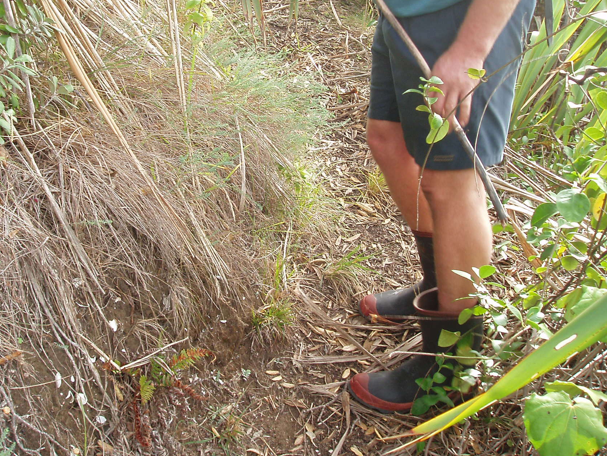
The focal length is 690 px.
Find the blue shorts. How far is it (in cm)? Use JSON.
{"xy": [484, 97], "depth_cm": 138.7}
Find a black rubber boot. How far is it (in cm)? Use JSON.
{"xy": [420, 366], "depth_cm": 171.5}
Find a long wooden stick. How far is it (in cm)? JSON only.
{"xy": [427, 74], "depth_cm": 125.7}
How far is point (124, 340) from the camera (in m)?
1.667
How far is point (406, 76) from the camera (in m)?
1.517
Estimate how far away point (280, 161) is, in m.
2.202
